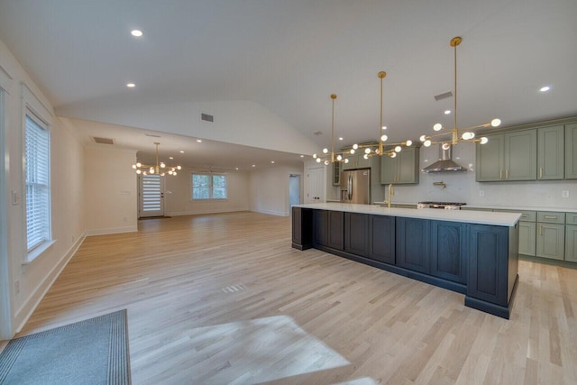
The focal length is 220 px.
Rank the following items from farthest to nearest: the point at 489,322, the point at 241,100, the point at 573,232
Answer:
the point at 241,100
the point at 573,232
the point at 489,322

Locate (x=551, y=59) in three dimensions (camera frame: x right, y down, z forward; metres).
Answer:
(3.44, -1.75, 2.91)

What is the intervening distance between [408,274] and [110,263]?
4743 millimetres

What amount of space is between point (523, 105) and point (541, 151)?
95 cm

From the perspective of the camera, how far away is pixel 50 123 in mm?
3137

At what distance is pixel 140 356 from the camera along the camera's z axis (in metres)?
1.67

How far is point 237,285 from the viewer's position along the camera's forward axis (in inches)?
114

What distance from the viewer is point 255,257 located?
4.06m

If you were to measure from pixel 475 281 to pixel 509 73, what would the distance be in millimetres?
3098

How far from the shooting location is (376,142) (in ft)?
21.0

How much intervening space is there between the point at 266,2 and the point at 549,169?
5.29 metres

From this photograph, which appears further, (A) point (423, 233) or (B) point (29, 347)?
(A) point (423, 233)

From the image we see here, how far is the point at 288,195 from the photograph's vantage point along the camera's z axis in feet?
33.6

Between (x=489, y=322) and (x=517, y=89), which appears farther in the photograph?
(x=517, y=89)

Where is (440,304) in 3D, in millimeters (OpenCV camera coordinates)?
(1659, 1221, 2428)

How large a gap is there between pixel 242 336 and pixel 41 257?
276cm

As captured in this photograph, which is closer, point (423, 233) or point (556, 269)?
point (423, 233)

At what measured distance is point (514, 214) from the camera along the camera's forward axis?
2.79 metres

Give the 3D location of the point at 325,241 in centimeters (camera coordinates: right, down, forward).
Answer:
(72, 96, 439)

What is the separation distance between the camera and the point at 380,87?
4016 millimetres

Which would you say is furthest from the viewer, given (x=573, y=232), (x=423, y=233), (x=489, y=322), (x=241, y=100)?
(x=241, y=100)

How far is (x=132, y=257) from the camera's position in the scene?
13.4 feet

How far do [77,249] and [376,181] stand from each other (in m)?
7.28
